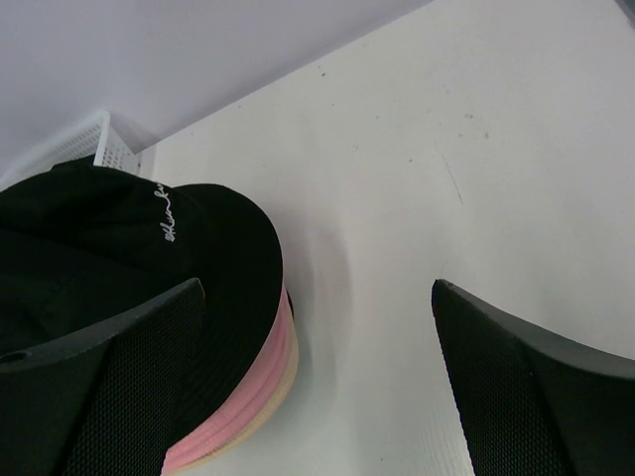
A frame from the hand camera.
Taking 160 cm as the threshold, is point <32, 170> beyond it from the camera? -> no
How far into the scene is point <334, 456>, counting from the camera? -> Roughly 37.0 cm.
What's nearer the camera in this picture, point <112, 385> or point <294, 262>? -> Closer: point <112, 385>
